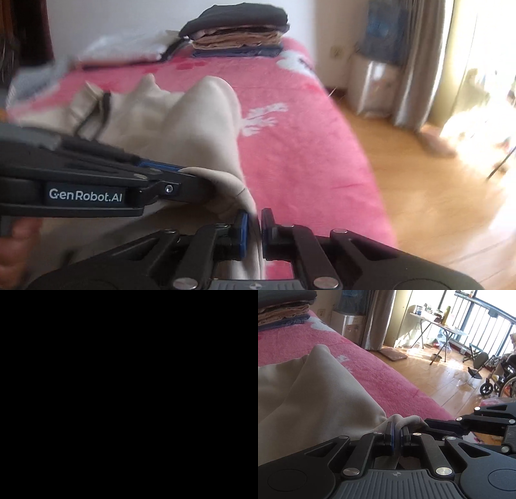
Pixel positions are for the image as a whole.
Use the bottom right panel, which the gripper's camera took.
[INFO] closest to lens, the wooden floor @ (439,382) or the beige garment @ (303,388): the beige garment
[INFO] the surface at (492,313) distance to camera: 6.4 feet
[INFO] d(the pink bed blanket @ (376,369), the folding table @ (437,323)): 4.8 feet
